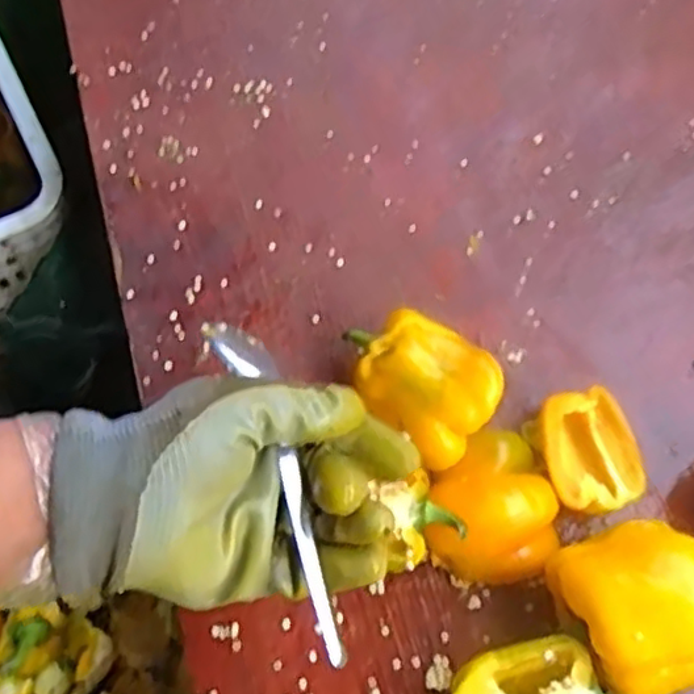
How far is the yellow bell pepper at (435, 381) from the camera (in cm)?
43.0
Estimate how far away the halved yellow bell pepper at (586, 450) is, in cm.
43.1
